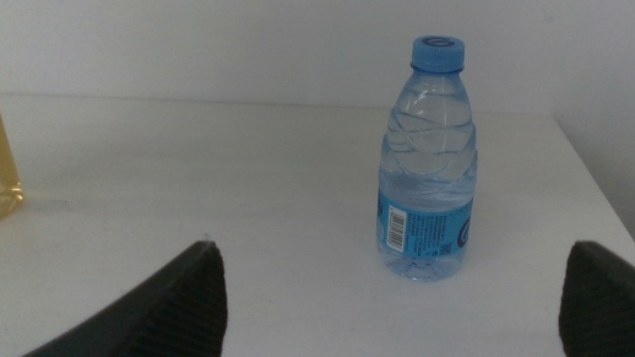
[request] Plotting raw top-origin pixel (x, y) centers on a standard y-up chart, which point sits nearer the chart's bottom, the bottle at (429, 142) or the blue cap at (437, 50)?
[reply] the blue cap
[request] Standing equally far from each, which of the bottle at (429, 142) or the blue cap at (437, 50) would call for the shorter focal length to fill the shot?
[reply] the bottle
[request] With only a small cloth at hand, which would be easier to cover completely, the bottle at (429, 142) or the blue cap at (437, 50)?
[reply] the blue cap
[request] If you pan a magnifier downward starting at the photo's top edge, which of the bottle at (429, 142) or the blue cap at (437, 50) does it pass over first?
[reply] the blue cap
